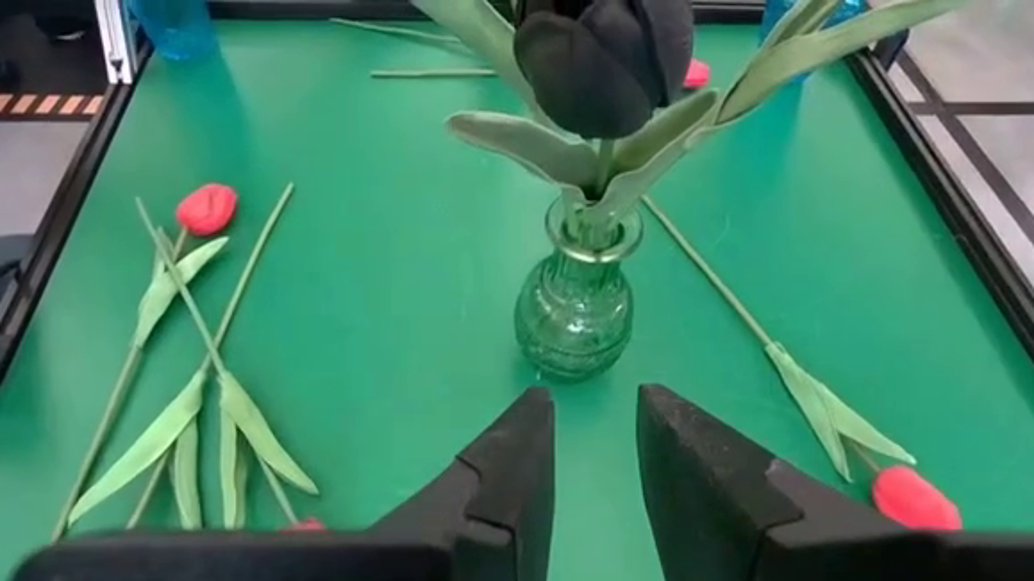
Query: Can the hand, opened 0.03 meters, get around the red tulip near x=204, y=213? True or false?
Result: False
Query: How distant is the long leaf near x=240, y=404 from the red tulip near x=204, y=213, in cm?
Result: 16.6 centimeters
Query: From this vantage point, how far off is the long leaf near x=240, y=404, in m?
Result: 0.356 meters
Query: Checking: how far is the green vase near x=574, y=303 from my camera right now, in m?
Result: 0.332 meters
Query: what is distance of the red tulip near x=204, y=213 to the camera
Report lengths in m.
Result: 0.433 meters
